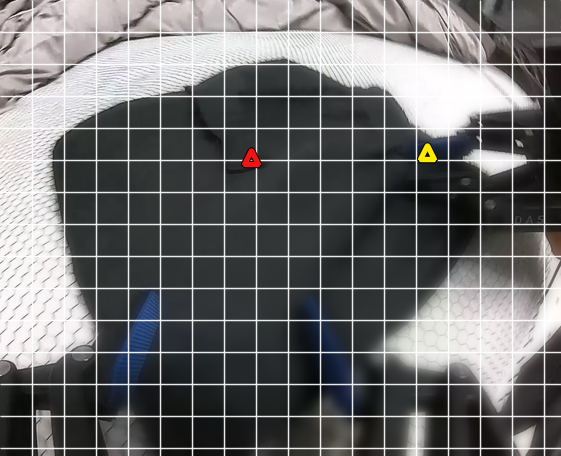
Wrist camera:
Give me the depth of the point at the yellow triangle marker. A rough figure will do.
22 cm
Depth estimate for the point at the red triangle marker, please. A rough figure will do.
20 cm
